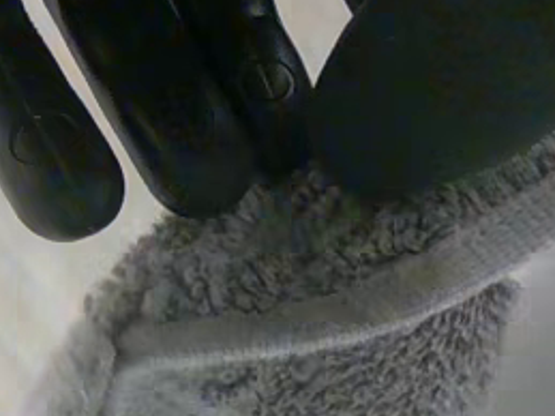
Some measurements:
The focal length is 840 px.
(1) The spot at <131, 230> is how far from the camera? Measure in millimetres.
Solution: Approximately 622 millimetres.
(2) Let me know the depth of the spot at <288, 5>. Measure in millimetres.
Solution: Approximately 615 millimetres.
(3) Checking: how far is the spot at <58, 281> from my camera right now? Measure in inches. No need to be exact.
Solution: Approximately 25 inches.
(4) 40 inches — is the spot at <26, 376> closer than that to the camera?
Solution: Yes.
